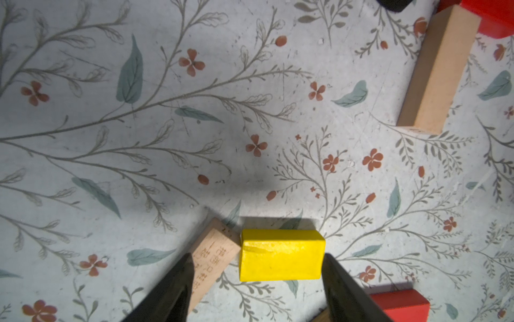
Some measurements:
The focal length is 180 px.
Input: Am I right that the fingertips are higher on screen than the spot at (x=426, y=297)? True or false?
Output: true
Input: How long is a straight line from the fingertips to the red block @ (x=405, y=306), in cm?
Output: about 15.5 cm
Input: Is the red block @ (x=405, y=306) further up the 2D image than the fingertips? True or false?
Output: false
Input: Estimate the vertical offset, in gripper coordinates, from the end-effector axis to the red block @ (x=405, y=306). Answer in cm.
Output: 8.5 cm down
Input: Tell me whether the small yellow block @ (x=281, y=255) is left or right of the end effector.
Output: right
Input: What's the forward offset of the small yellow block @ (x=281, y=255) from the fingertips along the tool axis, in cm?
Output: about 2.1 cm
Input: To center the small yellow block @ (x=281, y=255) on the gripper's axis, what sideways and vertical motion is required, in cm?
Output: 1.7 cm right, then 2.3 cm down
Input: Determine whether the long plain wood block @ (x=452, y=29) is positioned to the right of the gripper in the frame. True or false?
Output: true
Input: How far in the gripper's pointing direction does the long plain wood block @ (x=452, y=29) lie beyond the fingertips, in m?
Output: about 0.078 m
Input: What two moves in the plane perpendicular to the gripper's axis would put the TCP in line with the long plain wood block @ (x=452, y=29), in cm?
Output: 12.7 cm right, then 10.6 cm up
